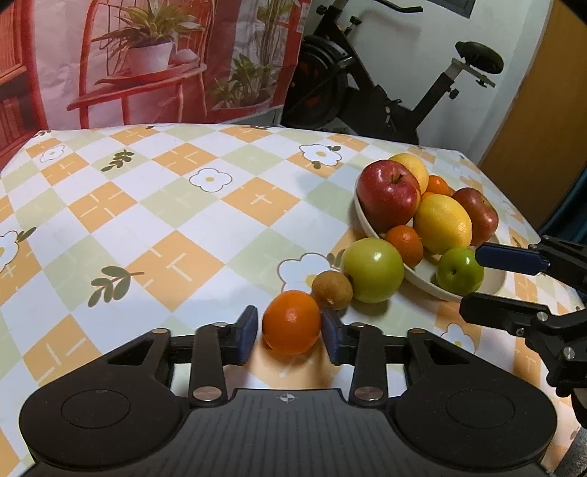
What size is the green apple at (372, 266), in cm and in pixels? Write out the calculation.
True span: about 4.7 cm
Edge pixels: (360, 239), (387, 299)
Span in the image = sqrt((387 - 360)^2 + (299 - 239)^2) = 66 px
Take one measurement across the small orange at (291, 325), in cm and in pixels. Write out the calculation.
True span: about 3.9 cm
Edge pixels: (291, 290), (291, 356)
Span in the image = 356 - 290 = 66 px
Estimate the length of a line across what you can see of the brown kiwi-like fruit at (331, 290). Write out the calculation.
True span: about 2.9 cm
Edge pixels: (310, 290), (353, 290)
Span in the image = 353 - 310 = 43 px
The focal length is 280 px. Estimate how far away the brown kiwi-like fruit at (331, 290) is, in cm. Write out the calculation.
Distance = focal length * true span / span in the image = 280 * 2.9 / 43 = 18.9 cm
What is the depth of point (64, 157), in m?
0.247
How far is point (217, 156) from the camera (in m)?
0.295
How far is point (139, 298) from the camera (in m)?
0.167
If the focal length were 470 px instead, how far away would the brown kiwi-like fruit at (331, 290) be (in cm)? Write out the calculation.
Distance = focal length * true span / span in the image = 470 * 2.9 / 43 = 31.7 cm
